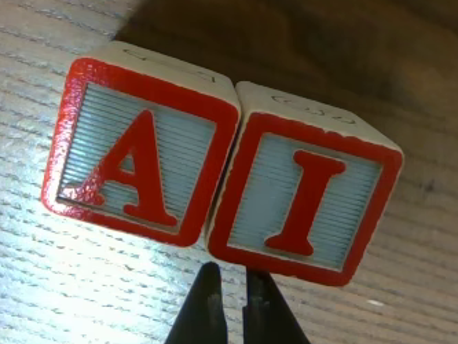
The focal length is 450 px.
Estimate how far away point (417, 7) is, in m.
0.101
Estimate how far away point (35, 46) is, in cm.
10.0
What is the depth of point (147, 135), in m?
0.076
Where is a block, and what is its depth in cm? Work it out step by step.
Pixel: (315, 165)
Edges: (228, 169), (382, 209)
Size in the image = √((382 − 228)² + (209 − 169)²) = 159 px
Physical size ≈ 2.9 cm
Distance = focal length × physical size / size in the image = 450 × 2.9 / 159 = 8.2 cm
